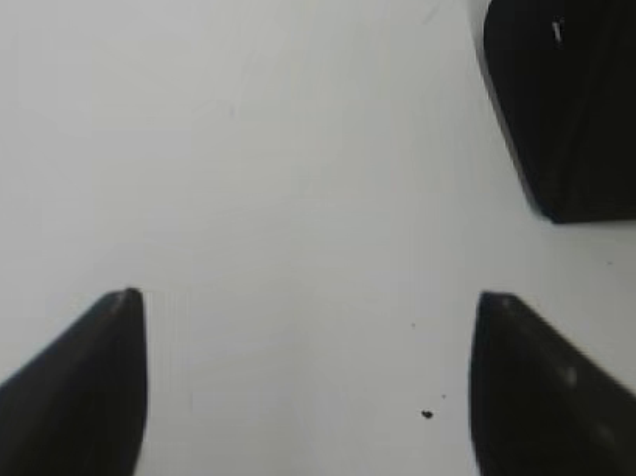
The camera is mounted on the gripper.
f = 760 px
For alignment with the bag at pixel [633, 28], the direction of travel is right.
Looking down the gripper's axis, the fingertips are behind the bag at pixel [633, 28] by 218 mm.
